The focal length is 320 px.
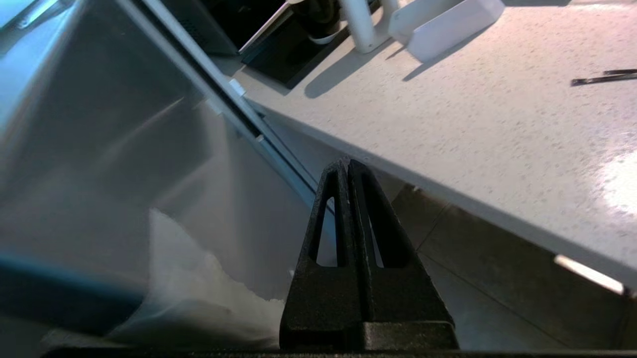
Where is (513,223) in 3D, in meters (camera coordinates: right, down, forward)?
(0.195, 0.045, 0.323)

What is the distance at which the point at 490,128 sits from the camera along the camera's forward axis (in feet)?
1.271

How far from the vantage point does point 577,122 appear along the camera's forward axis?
343 mm

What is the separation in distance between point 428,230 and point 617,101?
2.970 feet

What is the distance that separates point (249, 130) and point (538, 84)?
559 mm

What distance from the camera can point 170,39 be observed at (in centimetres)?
57.8

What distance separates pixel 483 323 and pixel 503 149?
811 mm

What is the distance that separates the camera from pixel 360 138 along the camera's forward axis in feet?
1.560

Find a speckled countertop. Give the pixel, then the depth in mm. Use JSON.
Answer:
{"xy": [473, 129], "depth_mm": 398}

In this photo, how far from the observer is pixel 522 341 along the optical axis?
0.894m

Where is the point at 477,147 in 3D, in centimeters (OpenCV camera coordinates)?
(18.6, -3.8, 37.9)

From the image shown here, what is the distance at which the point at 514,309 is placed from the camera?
944 millimetres

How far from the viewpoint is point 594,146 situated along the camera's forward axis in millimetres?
321

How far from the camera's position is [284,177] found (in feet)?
2.740

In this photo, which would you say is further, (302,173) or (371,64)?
(302,173)

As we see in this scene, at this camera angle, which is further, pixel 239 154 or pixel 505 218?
pixel 239 154

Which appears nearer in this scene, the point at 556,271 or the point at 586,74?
the point at 586,74

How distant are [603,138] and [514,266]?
32.43 inches
